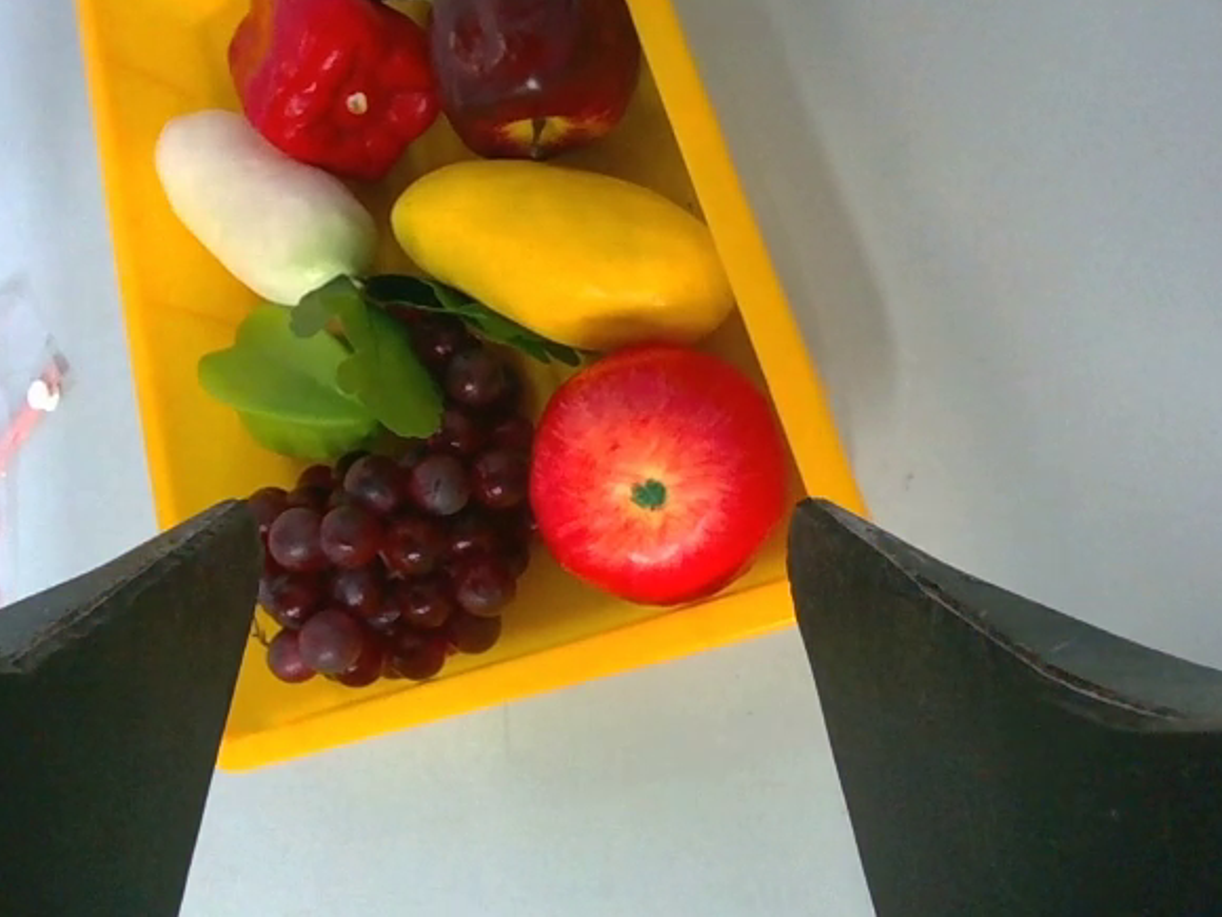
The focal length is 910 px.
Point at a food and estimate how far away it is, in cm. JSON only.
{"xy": [658, 458], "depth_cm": 23.8}
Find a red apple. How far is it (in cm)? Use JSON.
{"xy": [534, 32], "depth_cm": 28.6}
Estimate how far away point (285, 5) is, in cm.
33.6
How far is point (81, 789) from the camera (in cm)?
9.0
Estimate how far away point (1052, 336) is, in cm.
26.6
